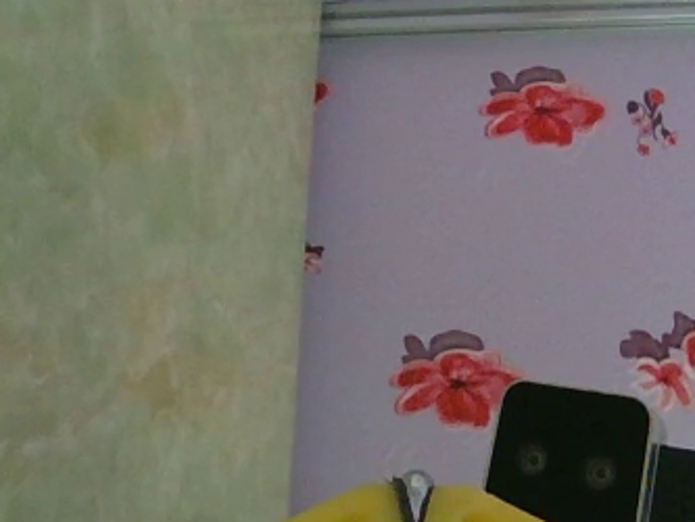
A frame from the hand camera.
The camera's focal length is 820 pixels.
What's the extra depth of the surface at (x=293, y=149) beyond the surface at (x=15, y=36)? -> 39.3 cm more distance.
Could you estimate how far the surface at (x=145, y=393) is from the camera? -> Around 40.2 cm.
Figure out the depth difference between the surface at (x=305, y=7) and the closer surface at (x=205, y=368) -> 24.3 cm behind.
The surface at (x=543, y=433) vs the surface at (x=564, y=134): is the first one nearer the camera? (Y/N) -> Y
